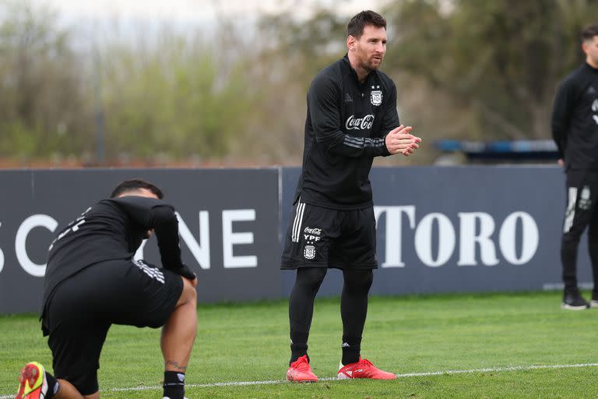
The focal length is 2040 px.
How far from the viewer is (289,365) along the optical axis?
12.9 m

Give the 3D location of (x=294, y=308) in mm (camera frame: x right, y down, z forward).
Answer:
(-25, 641, 12023)

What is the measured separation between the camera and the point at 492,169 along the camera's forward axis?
21594 millimetres

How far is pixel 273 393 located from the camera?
11.1 metres

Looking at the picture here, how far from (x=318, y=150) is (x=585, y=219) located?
6.68 meters

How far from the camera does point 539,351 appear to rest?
14437 millimetres

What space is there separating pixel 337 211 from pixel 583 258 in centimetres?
1022

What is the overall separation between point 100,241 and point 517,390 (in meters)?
3.04

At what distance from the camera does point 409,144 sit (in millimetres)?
11484

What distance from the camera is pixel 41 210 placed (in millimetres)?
18469

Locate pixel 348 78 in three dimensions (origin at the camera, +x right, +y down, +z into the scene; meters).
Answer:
(0.29, -0.72, 12.05)

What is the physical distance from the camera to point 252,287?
1992 centimetres

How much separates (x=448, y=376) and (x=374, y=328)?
481 cm

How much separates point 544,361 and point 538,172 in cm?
851

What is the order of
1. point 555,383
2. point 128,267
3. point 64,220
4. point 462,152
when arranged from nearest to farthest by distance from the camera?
point 128,267
point 555,383
point 64,220
point 462,152

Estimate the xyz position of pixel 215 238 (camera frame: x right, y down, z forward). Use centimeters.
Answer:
(-80, 37, 1952)

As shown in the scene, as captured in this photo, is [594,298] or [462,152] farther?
[462,152]

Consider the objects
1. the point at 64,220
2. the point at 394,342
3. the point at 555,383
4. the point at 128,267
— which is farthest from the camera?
the point at 64,220

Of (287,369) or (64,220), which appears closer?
(287,369)

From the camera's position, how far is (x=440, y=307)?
65.1ft

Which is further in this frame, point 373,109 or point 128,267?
point 373,109

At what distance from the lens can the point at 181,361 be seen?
974 centimetres

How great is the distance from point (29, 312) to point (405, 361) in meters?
5.64
